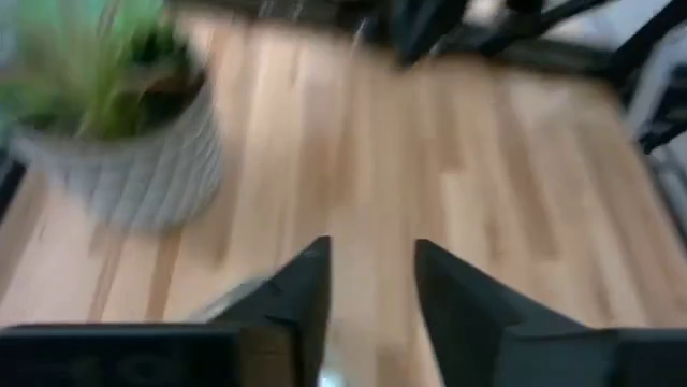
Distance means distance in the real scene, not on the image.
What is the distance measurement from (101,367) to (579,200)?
51.5 cm

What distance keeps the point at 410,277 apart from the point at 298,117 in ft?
0.72

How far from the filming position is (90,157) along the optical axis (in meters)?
0.21

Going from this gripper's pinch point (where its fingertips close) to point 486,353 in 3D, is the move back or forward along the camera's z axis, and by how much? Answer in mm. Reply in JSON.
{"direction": "back", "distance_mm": 46}

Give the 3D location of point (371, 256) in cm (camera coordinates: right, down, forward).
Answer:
(2.6, 6.0, 34.7)

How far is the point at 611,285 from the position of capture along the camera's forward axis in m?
0.39

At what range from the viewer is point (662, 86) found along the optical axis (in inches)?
19.06

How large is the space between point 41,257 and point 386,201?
316 millimetres

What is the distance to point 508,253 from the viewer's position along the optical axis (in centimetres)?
38.2

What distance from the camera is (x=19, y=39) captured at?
193 millimetres

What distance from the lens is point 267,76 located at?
1.395ft

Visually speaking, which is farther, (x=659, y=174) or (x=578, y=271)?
(x=659, y=174)

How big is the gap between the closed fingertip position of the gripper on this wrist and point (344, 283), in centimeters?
23.0

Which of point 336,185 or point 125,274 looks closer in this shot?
point 125,274

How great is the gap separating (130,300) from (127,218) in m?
0.07

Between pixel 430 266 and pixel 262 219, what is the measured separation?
0.28 meters

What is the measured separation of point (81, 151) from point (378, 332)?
0.870 ft

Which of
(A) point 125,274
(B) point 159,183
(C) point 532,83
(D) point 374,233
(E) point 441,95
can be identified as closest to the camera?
(B) point 159,183

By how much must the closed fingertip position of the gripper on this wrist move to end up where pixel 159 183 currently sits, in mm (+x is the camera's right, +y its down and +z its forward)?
(-147, -29, 145)

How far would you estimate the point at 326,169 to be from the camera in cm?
38.3

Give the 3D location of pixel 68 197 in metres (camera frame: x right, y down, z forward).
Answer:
(-0.254, 0.001, 0.315)

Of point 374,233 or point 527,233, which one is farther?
point 527,233

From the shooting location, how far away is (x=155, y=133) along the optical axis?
21.9 centimetres

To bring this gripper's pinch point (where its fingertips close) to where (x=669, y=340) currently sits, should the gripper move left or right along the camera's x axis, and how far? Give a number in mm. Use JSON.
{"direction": "right", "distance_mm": 22}

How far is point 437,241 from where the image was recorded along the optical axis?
37.0cm

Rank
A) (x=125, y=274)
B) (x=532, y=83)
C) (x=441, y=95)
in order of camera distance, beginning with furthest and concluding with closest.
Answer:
(x=532, y=83)
(x=441, y=95)
(x=125, y=274)

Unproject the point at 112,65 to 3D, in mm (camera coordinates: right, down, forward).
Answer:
(-132, -74, 194)
